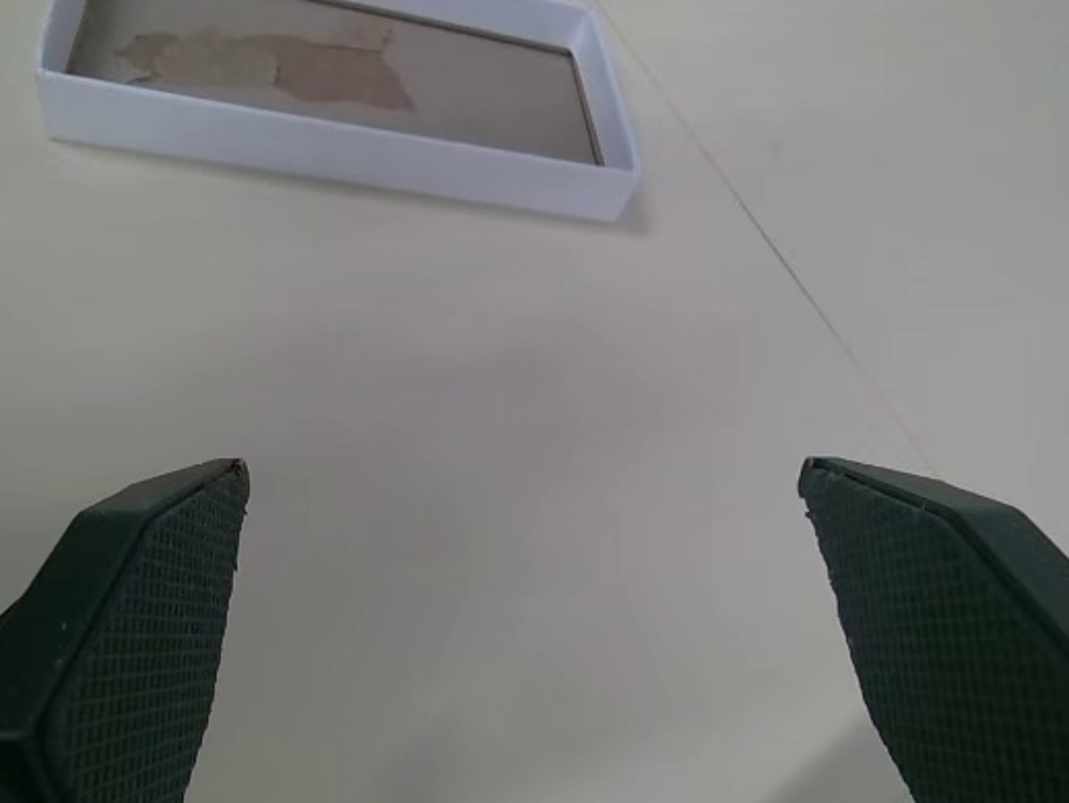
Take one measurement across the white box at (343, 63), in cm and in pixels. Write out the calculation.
Physical span ≈ 17.7 cm
Edge pixels: (48, 20), (623, 105)
Span in the image = √((623 - 48)² + (105 - 20)²) = 581 px
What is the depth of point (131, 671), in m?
0.07
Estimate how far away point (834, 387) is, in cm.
25.5
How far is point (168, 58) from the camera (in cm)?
24.3
